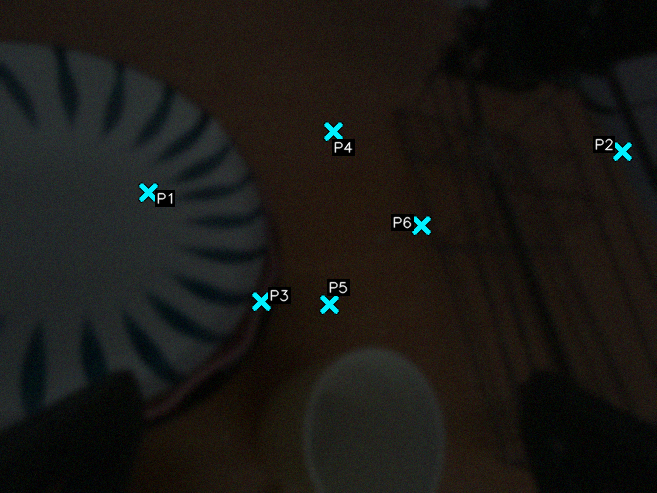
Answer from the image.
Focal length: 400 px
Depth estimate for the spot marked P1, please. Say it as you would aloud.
Twenty-three centimetres
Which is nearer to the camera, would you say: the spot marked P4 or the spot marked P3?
The spot marked P3
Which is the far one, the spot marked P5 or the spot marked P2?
The spot marked P2
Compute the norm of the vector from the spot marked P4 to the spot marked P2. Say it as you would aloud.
Sixty-three centimetres
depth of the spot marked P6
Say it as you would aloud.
Forty-one centimetres
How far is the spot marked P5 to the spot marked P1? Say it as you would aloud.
Sixteen centimetres
